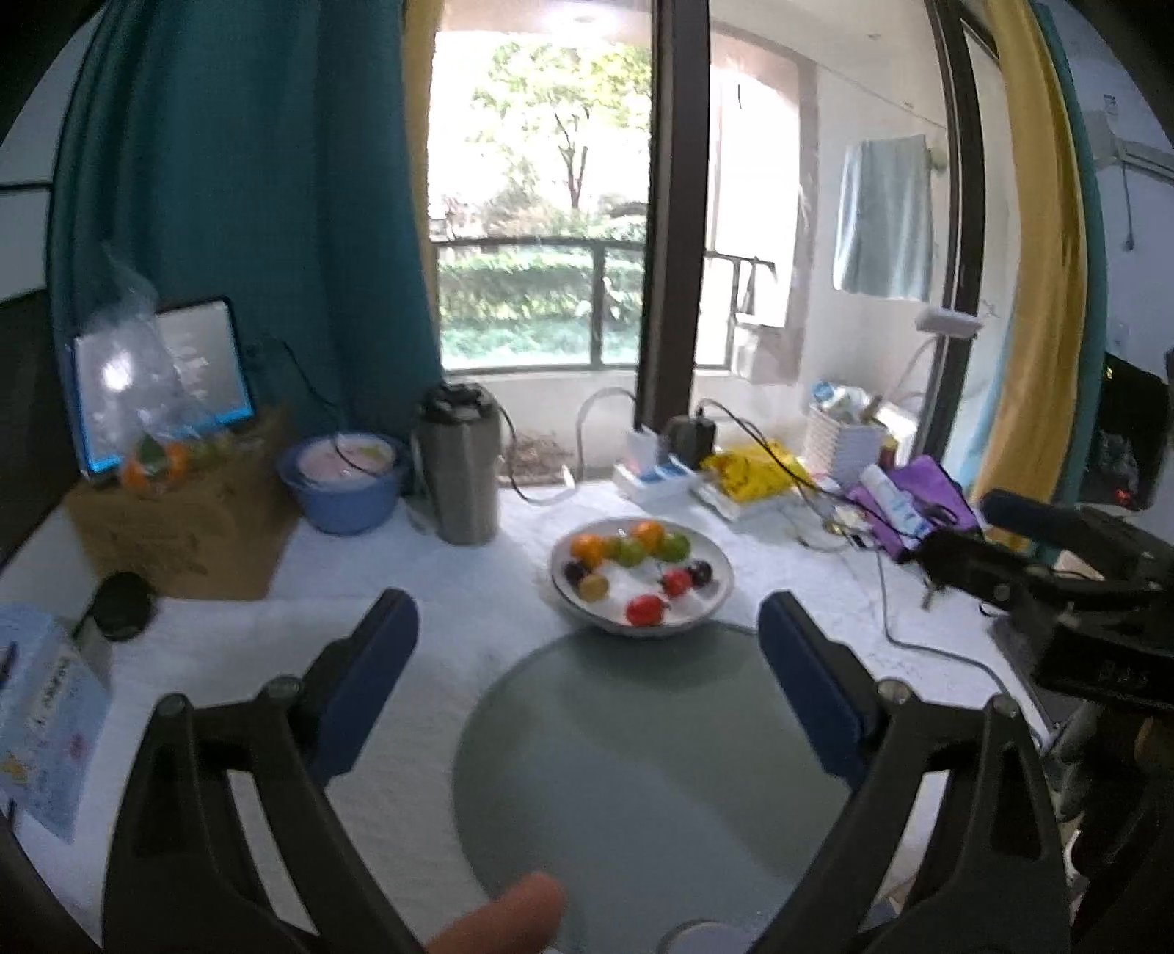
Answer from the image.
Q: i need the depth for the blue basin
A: about 43.3 cm
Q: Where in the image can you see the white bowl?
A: (x=723, y=580)
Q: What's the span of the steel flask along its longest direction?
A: about 17.7 cm
